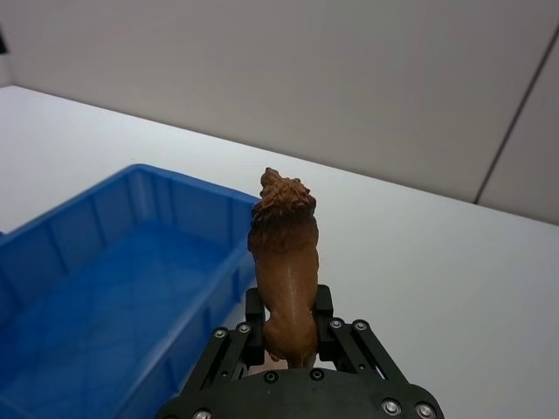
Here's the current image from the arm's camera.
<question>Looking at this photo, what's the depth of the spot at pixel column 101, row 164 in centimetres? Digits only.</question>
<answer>51.6</answer>
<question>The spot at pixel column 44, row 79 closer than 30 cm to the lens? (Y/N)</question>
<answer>N</answer>
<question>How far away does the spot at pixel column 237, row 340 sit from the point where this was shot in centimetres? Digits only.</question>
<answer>13.9</answer>
